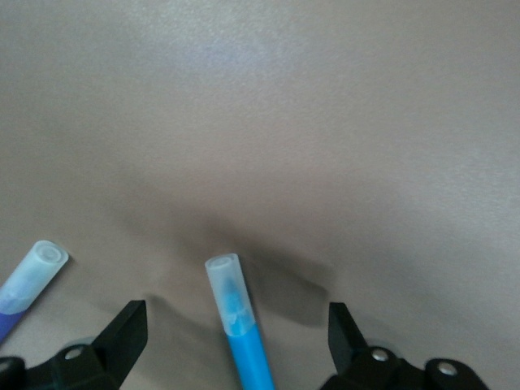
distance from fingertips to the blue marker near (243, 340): 0.019 metres
